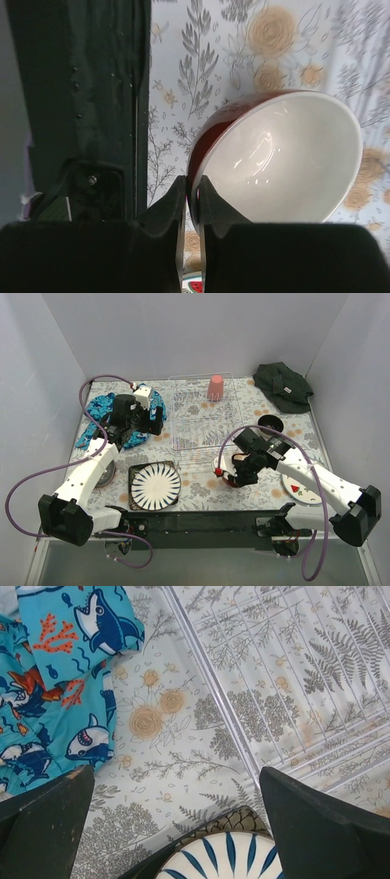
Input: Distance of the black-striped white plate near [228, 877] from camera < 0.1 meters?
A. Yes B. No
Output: B.
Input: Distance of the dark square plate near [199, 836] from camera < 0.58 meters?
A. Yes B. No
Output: A.
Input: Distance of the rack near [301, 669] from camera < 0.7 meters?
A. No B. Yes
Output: B.
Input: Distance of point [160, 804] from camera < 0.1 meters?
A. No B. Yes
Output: A.
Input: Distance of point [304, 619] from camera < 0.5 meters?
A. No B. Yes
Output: B.
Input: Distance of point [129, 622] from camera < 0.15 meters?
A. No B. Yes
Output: A.
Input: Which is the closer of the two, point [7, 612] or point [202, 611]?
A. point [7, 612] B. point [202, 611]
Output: A.
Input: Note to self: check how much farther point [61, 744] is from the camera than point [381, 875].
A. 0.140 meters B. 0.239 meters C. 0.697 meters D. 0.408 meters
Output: B.
